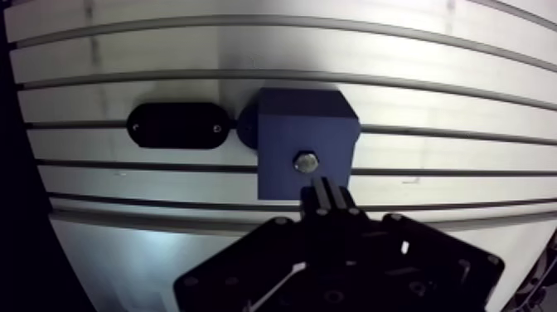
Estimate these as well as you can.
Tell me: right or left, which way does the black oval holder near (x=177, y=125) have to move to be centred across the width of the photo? Right
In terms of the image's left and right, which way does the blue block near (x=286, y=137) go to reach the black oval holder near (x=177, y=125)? Left
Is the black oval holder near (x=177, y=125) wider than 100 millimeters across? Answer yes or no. No
